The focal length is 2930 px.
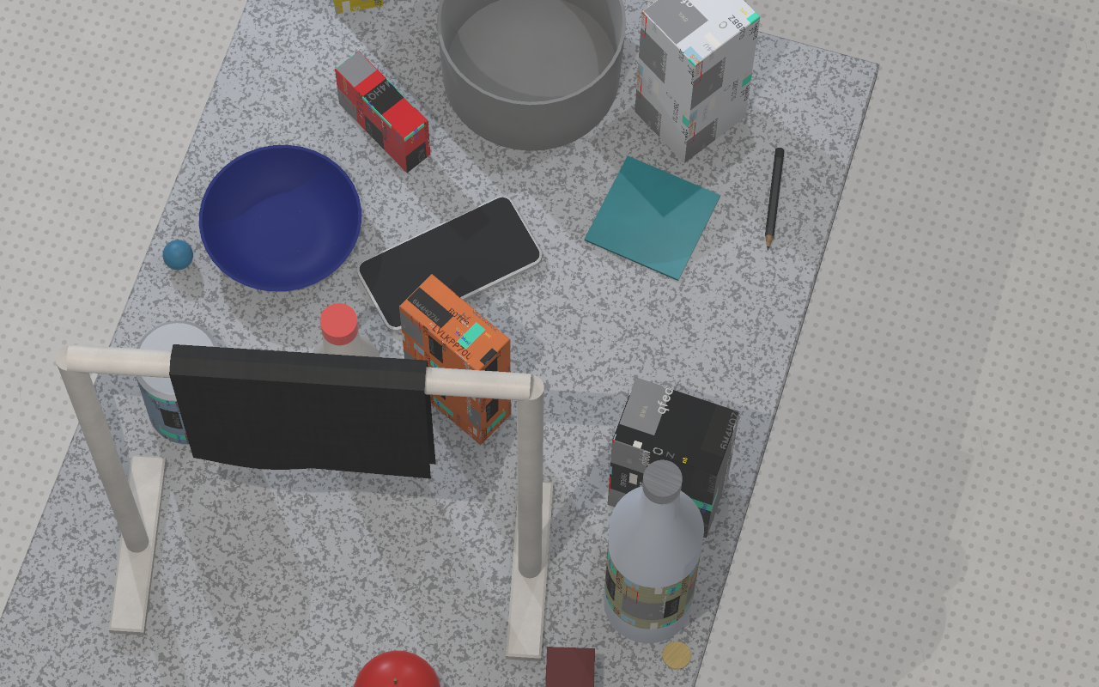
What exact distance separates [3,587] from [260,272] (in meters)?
1.01

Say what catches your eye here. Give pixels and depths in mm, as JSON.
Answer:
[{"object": "bowl", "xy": [280, 218], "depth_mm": 2655}, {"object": "tile", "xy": [652, 218], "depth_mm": 2658}]

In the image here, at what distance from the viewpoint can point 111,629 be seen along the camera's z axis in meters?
2.50

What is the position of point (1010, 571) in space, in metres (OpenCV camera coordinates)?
(0.551, 0.273, 3.505)

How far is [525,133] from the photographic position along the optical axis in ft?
8.71

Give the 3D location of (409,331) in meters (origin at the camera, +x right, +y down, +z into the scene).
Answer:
(-0.119, -0.010, 2.476)

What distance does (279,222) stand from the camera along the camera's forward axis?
265.3cm

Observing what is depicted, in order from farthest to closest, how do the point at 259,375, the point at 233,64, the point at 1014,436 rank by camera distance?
1. the point at 1014,436
2. the point at 233,64
3. the point at 259,375

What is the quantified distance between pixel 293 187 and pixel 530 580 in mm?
435

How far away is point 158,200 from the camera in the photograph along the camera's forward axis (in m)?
3.69

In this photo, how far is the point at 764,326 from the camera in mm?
2620

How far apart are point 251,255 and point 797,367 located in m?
1.13

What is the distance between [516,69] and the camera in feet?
8.91

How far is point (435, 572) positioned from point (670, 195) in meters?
0.42

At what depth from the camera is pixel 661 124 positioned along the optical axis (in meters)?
2.67

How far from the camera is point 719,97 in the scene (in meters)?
2.61

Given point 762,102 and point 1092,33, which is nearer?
point 762,102

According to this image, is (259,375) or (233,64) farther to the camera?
(233,64)
